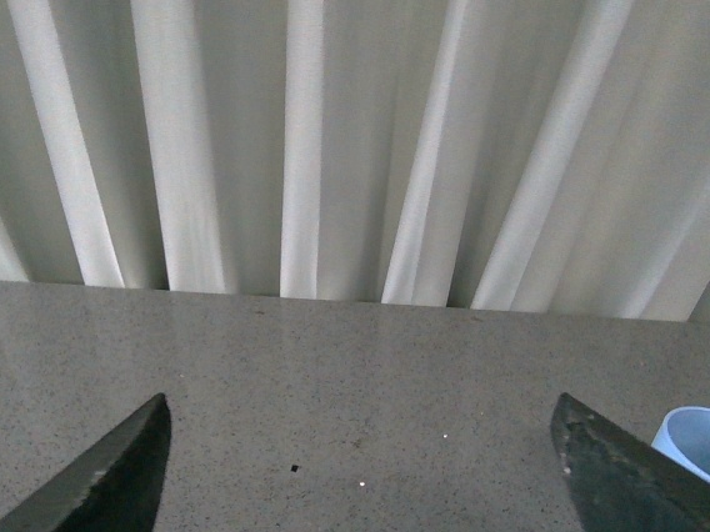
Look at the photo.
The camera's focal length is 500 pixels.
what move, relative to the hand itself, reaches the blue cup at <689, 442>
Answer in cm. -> 27 right, 20 down, 19 forward
